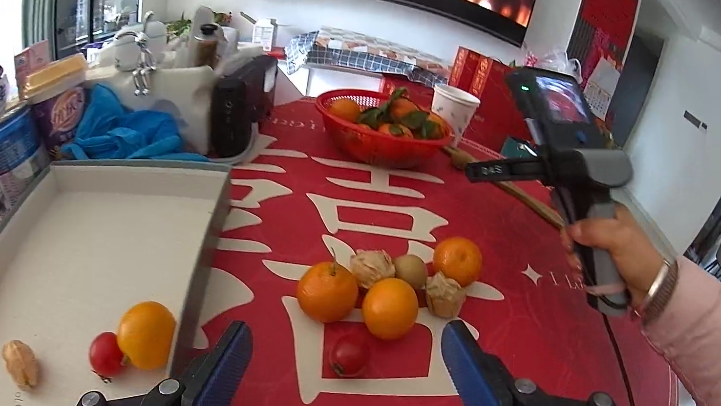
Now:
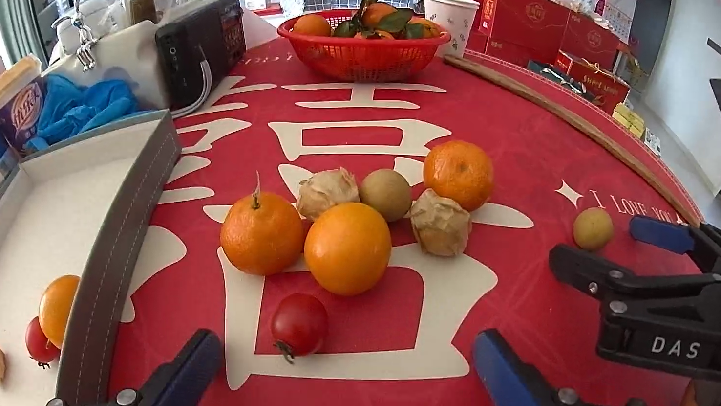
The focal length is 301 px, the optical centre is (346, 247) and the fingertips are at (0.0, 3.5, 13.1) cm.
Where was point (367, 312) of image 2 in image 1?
[396, 352]
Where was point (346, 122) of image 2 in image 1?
[370, 204]
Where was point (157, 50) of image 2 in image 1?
[212, 97]
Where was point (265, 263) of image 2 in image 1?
[332, 314]
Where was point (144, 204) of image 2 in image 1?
[209, 248]
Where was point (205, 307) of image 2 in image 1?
[276, 342]
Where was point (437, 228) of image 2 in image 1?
[445, 298]
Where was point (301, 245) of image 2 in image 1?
[357, 303]
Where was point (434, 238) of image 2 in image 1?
[442, 305]
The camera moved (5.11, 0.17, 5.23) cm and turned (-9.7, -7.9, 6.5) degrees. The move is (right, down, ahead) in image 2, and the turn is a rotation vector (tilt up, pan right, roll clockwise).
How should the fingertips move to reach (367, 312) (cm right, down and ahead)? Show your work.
Same point in image 1: (396, 352)
Lens distortion: small
With the camera's turn undone = (396, 352) rotated by (9.7, 7.9, -6.5) degrees = (446, 292)
Parallax in x = 446 - 367 = 79 px
Pixels from centre = 446 - 346 = 100 px
Depth = (focal length · move right - pixels from centre · move ahead) / parallax = (301 · 5.11 - 100 · 5.23) / 79 = (1538.11 - 523) / 79 = 1015.11 / 79 = 12.8 cm
Right of the camera = (x - centre x) · depth / focal length = (367 - 346) · 12.8 / 301 = 0.9 cm
Down from the camera = (y - centre y) · depth / focal length = (312 - 247) · 12.8 / 301 = 2.8 cm
Offset = (right, down, depth) - fingertips = (0.9, 2.8, 12.8) - (0.0, 3.5, 13.1) = (0.9, -0.7, -0.3) cm
If I closed now, would that point be between the fingertips? yes
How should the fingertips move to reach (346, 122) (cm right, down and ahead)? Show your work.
Same point in image 1: (370, 204)
Lens distortion: small
With the camera's turn undone = (370, 204) rotated by (9.7, 7.9, -6.5) degrees = (406, 144)
Parallax in x = 406 - 346 = 60 px
Pixels from centre = 406 - 346 = 60 px
Depth = (focal length · move right - pixels from centre · move ahead) / parallax = (301 · 5.11 - 60 · 5.23) / 60 = (1538.11 - 313.8) / 60 = 1224.31 / 60 = 20.4 cm
Right of the camera ≈ 0.0 cm
Down from the camera ≈ -9.1 cm
Offset = (right, down, depth) - fingertips = (0.0, -9.1, 20.4) - (0.0, 3.5, 13.1) = (0.0, -12.6, 7.3) cm
If I closed now, would that point be between the fingertips? no
